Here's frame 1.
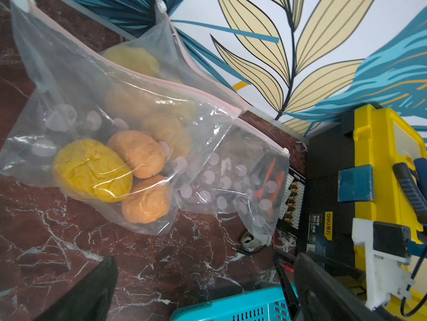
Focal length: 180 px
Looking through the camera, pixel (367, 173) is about 34 centimetres away.
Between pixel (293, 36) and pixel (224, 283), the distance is 44 centimetres.
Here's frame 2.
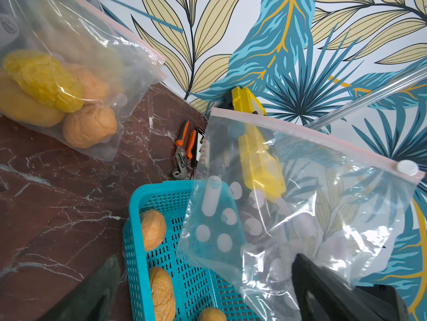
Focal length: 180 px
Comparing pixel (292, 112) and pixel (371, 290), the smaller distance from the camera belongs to pixel (371, 290).
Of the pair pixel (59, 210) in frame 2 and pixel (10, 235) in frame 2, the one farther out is pixel (59, 210) in frame 2.
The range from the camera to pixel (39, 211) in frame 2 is 24 centimetres.
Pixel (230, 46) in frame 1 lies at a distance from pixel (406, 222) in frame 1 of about 42 centimetres.
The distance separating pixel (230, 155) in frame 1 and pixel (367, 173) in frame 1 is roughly 25 centimetres.
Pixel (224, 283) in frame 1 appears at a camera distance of 33 centimetres.
